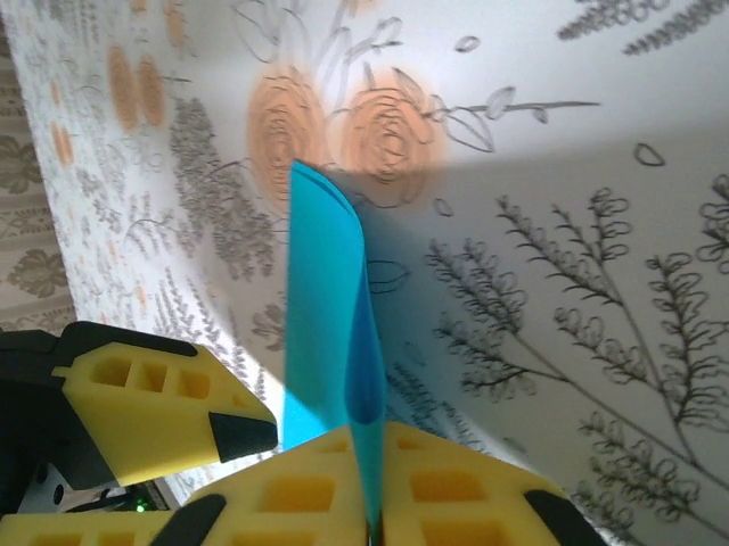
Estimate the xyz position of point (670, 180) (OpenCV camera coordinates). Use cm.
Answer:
(4.2, -1.3, 6.0)

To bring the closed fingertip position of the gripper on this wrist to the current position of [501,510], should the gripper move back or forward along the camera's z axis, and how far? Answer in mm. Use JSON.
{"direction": "back", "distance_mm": 35}

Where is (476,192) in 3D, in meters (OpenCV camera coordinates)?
(0.021, -0.015, 0.084)

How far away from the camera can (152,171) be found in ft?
0.714

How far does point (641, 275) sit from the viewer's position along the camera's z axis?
0.217 feet

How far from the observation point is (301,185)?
125 mm

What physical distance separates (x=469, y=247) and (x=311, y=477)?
5.1 cm

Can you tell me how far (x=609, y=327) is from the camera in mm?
72

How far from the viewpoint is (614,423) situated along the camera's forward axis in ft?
0.245

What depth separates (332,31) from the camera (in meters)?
0.102

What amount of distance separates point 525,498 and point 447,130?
0.210ft

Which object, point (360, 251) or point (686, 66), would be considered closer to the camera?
point (686, 66)

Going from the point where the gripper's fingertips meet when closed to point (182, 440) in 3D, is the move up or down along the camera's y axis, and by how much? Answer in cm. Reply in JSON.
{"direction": "down", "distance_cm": 1.8}

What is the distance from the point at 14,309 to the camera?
0.573 meters

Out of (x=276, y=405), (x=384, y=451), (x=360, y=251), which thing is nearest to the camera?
(x=384, y=451)

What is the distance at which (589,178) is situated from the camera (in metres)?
0.068

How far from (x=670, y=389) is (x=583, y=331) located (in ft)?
0.048

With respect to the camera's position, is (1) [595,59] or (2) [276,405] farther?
(2) [276,405]

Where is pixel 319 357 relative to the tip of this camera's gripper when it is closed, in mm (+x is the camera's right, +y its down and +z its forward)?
(-16, -9, 44)

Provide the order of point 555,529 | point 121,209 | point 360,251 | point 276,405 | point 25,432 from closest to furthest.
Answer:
1. point 555,529
2. point 360,251
3. point 25,432
4. point 276,405
5. point 121,209

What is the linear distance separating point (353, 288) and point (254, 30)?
7.9 cm

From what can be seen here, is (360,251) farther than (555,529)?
Yes

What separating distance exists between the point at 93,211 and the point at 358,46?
0.322 metres

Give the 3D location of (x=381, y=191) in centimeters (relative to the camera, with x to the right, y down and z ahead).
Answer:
(0.3, -1.9, 10.3)

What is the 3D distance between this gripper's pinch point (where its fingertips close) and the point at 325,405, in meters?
0.050

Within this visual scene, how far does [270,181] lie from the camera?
0.452ft

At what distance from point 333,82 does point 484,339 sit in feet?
0.227
